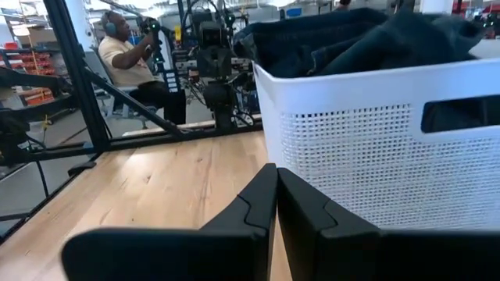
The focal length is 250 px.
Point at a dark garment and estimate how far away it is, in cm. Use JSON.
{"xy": [372, 39], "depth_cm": 20.8}
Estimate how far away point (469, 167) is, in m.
0.202
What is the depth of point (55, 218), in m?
0.441
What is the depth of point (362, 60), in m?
0.218
